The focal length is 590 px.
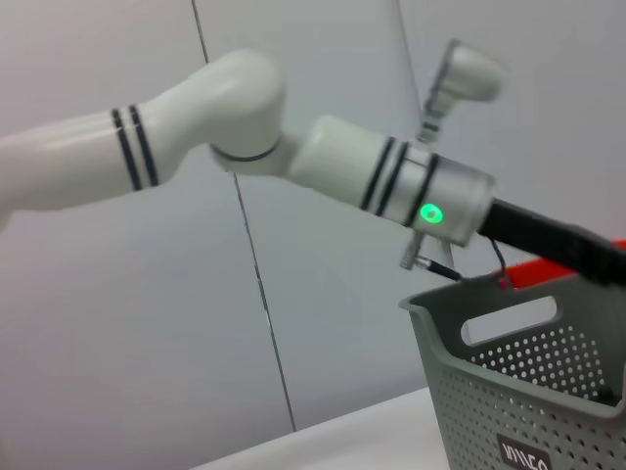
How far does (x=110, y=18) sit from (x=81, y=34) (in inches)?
1.86

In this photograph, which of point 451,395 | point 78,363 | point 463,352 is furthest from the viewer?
point 78,363

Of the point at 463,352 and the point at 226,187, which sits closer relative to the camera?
the point at 463,352

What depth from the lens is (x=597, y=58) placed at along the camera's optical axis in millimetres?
814

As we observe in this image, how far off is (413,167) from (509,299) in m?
0.18

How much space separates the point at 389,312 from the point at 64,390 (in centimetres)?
49.2

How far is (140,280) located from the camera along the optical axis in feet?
2.87

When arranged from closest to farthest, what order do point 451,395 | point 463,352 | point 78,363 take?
1. point 451,395
2. point 463,352
3. point 78,363

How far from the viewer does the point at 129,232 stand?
87.1 centimetres

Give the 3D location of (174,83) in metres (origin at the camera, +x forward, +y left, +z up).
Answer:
(0.883, 0.214, 0.228)

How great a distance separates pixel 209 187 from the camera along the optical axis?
890 millimetres

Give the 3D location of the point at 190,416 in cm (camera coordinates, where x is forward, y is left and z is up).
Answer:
(88.3, 19.1, -26.5)

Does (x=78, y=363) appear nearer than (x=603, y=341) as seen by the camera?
No

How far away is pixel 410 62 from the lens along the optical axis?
0.92 metres

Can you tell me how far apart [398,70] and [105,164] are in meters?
0.58

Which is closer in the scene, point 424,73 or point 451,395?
point 451,395

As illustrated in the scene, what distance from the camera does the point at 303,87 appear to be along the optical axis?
912 millimetres

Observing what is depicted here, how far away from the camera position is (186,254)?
88.4cm

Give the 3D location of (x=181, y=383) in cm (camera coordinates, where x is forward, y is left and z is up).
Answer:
(88.2, 20.4, -21.6)

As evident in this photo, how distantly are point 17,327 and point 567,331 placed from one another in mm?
723

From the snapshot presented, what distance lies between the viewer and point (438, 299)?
567mm

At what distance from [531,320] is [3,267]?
0.74m

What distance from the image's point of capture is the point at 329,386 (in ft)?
3.00
